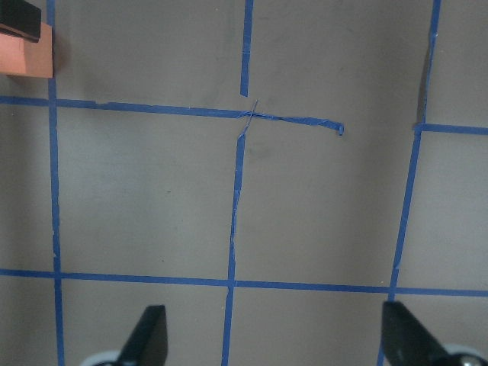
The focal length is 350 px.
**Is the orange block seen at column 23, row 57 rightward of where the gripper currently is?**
No

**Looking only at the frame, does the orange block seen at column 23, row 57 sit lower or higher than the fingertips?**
Higher

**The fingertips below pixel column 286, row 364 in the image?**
No

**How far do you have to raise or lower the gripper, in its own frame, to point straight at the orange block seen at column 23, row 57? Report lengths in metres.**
0.172 up

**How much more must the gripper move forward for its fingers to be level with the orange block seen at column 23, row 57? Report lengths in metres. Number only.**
0.240

